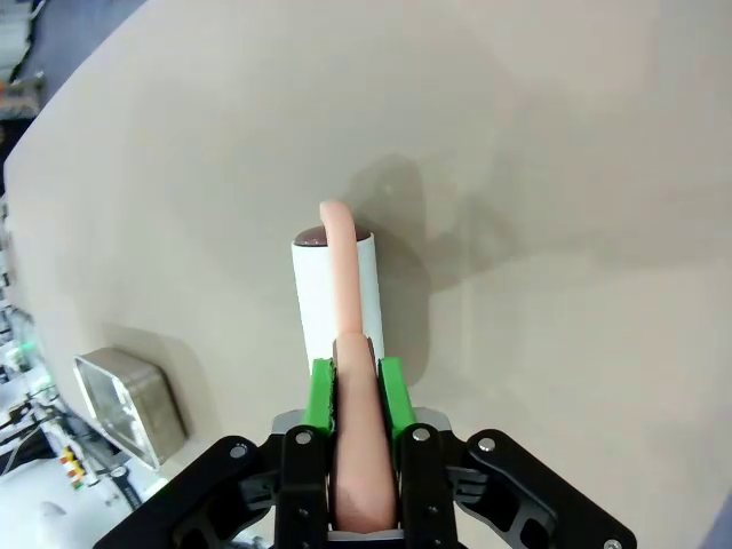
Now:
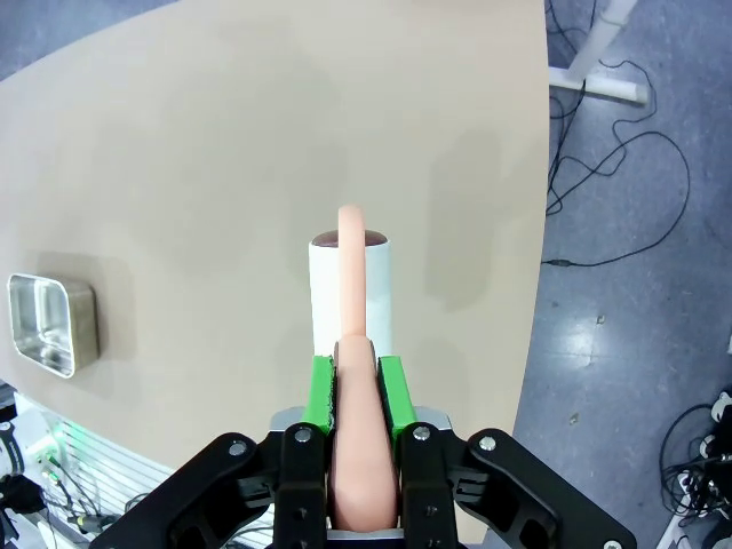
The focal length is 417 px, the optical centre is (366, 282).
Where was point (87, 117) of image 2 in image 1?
[105, 167]
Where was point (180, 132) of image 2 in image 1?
[207, 179]
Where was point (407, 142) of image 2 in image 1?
[571, 169]
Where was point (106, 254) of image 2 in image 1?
[167, 335]
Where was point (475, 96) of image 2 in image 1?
[677, 73]
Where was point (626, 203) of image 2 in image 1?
out of view
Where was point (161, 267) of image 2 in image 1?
[229, 357]
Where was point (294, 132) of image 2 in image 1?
[368, 165]
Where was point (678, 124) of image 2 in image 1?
out of view
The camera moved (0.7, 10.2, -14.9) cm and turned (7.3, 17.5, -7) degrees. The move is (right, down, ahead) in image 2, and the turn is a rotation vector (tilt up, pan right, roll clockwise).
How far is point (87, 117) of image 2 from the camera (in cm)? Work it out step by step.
Match in image 1: (105, 167)
Lens distortion: too large to triangulate
Depth by eye: about 44.1 cm
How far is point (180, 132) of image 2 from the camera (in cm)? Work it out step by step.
Match in image 1: (207, 179)
Lens distortion: too large to triangulate
Depth by eye: about 40.4 cm
